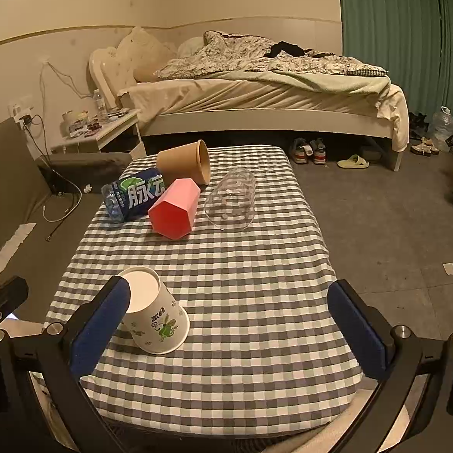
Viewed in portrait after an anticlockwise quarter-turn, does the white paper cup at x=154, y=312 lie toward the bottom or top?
Bottom
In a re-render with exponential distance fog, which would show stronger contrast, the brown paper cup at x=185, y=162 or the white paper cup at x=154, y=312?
The white paper cup
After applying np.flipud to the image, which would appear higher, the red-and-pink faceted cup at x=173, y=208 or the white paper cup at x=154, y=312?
The white paper cup
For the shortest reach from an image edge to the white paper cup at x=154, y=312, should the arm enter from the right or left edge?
Left
